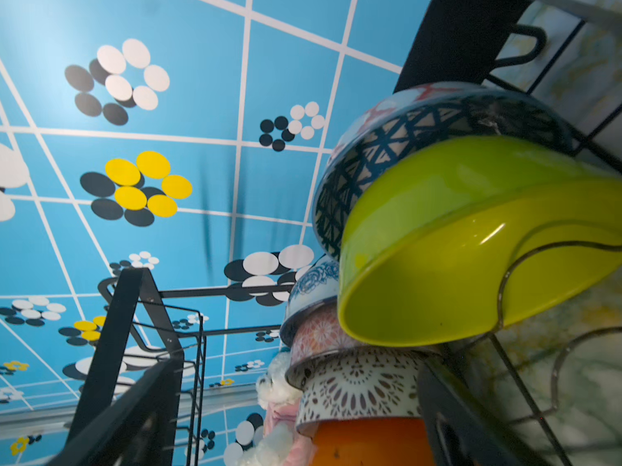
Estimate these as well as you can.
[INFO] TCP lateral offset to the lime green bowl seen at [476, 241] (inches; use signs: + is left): -4.0
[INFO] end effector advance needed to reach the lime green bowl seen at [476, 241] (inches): 2.6
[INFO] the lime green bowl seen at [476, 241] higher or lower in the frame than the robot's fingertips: higher
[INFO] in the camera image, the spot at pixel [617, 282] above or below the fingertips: above
